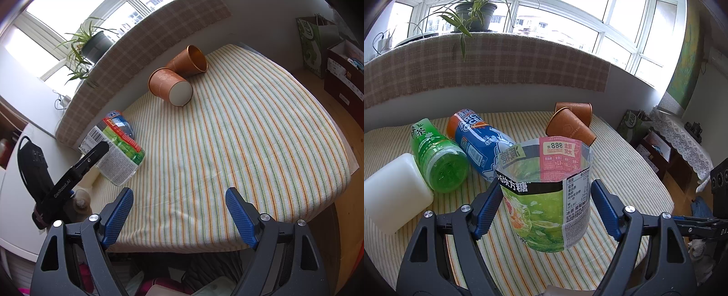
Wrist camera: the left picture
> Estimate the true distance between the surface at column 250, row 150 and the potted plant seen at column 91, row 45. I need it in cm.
I get 64.7 centimetres.
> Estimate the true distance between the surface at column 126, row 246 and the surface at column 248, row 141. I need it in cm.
I get 25.5 centimetres.
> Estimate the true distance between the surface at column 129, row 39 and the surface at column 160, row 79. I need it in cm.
I get 22.2 centimetres.
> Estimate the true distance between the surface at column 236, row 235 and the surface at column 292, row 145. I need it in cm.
I get 11.5 centimetres.
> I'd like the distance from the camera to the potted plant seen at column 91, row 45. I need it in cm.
35.9 centimetres.
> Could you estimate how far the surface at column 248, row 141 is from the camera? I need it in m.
Close to 0.156 metres.
